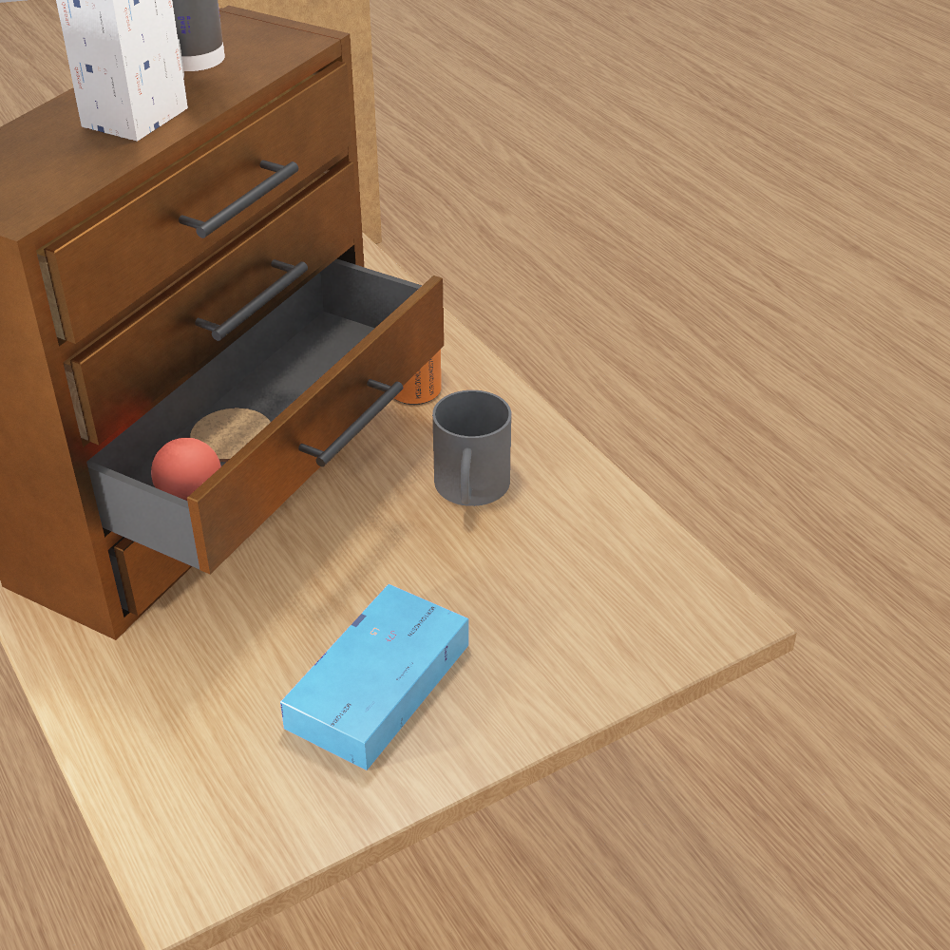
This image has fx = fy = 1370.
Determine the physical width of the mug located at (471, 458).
0.08 metres
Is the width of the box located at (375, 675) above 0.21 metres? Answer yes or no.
no
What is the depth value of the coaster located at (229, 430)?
1.42 metres
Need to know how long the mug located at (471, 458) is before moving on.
0.13 metres
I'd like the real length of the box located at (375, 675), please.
0.19 metres
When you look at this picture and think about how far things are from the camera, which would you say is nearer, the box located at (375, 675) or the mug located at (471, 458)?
the box
